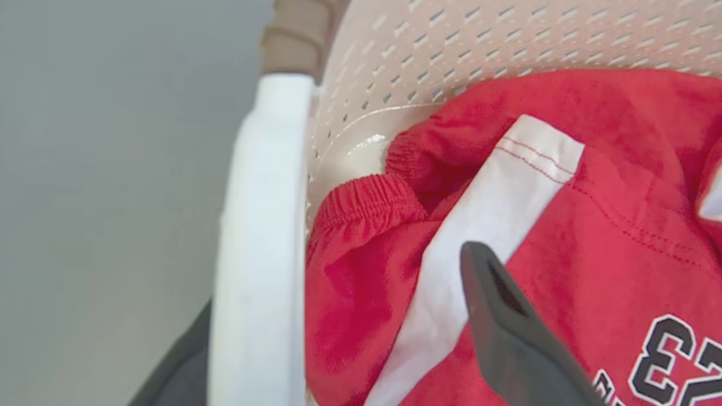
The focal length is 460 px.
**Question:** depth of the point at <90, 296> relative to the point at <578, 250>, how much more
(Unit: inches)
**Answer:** The front-to-back separation from the point at <578, 250> back to the point at <90, 296> is 2.5 inches.

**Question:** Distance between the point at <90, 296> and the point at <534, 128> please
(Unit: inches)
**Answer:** A string stretched from the point at <90, 296> to the point at <534, 128> would measure 8.2 inches.

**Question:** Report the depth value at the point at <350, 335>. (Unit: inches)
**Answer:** The distance between the lens and the point at <350, 335> is 6.2 inches.

